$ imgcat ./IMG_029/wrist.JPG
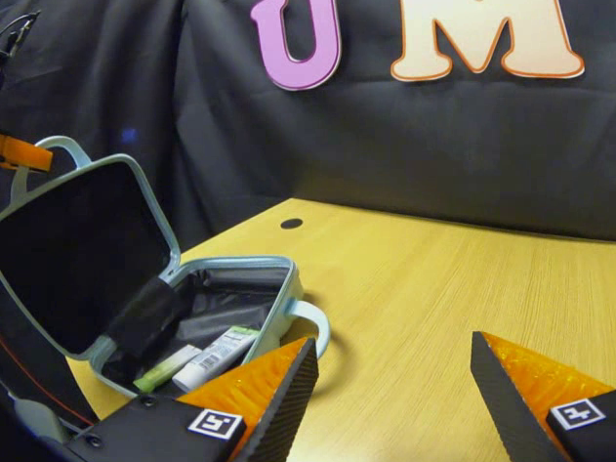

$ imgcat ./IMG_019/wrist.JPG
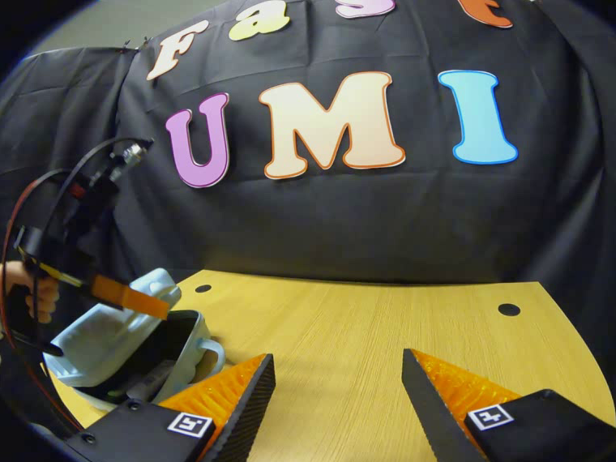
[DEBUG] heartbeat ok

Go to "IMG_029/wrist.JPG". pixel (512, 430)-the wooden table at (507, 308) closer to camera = pixel (512, 430)
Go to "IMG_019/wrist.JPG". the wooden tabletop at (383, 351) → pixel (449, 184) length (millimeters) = 467
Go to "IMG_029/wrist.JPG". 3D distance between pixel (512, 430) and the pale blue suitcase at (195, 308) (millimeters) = 485
